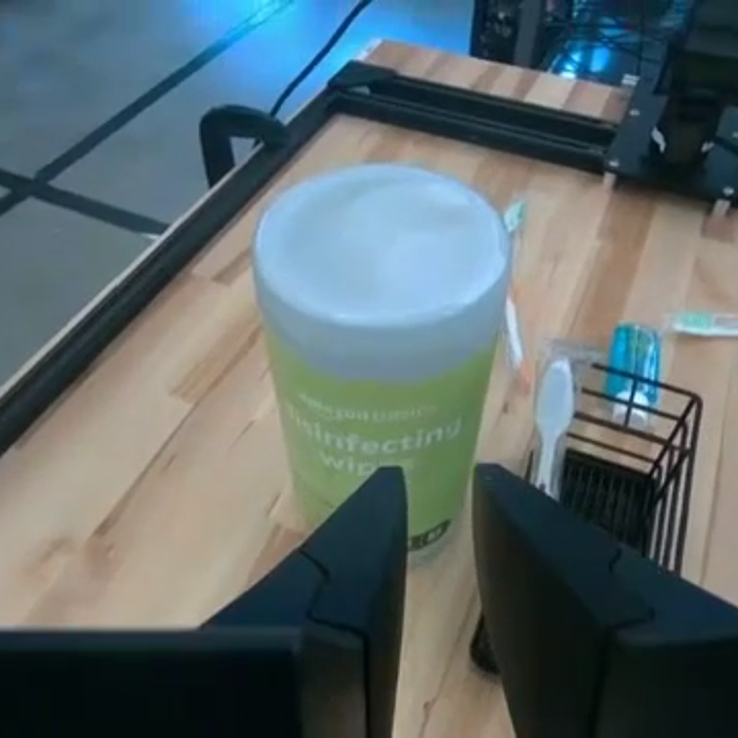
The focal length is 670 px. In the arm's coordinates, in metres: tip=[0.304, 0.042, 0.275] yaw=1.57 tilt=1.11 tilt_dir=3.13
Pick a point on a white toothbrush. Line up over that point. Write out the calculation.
White toothbrush: pixel (552, 413)
Going straight down, the gripper lands: below the image
Gap right in the image ≈ 0.058 m
Gap up in the image ≈ 0.109 m
Image right, in the arm's axes = (cos(yaw), sin(yaw)) = (cos(1.57), sin(1.57)) = (0.001, 1.000)
Image up, in the arm's axes = (-sin(yaw), cos(yaw)) = (-1.000, 0.001)
Move = gap right * image right + gap up * image up = 0.058 * (0.001, 1.000) + 0.109 * (-1.000, 0.001) = (-0.109, 0.058) m
Target = tip + move = (0.304, 0.042) + (-0.109, 0.058) = (0.195, 0.100) m
Distance to move = sqrt((-0.109)^2 + 0.058^2) = 0.123 m
Lined up already (within 0.02 m)? 0.123 >= 0.02, so no
